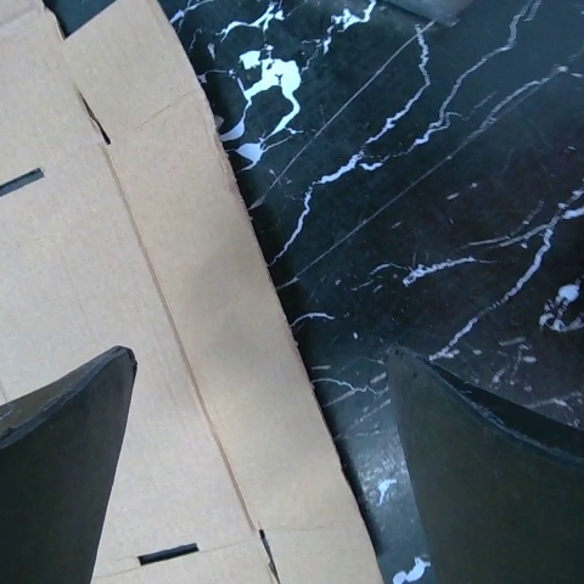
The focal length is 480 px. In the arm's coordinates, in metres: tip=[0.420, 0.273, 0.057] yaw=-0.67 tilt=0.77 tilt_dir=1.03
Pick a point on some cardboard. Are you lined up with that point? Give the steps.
Cardboard: pixel (125, 246)
Spot straight below the gripper: (277, 333)
Error right in the image: about -0.062 m
Error up in the image: about 0.035 m
Image right, in the arm's axes = (cos(yaw), sin(yaw)) = (cos(-0.67), sin(-0.67)) = (0.784, -0.621)
Image up, in the arm's axes = (-sin(yaw), cos(yaw)) = (0.621, 0.784)
Move = error right * image right + error up * image up = -0.062 * (0.784, -0.621) + 0.035 * (0.621, 0.784) = (-0.027, 0.066) m
Goal = tip + move = (0.420, 0.273) + (-0.027, 0.066) = (0.393, 0.339) m
Length of the move = sqrt((-0.027)^2 + 0.066^2) = 0.071 m
Lined up (within 0.02 m)? 0.071 >= 0.02, so no
